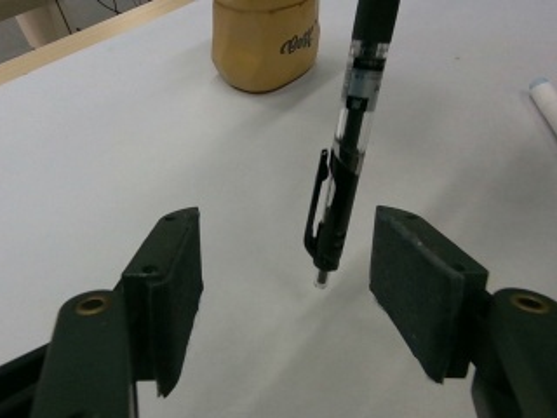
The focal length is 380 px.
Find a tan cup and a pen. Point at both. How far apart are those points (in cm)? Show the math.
Tan cup: pixel (267, 30), depth ≈ 25.0 cm
Pen: pixel (340, 161), depth ≈ 13.1 cm
Difference in the image plane ≈ 10.5 cm
Depth difference = 25.0 - 13.1 = 11.9 cm
Straight-line distance = √(difference in the image plane² + depth difference²) = √(10.5² + 11.9²) = 15.9 cm
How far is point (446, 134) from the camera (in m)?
0.243
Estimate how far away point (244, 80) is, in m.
0.279
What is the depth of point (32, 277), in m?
0.195
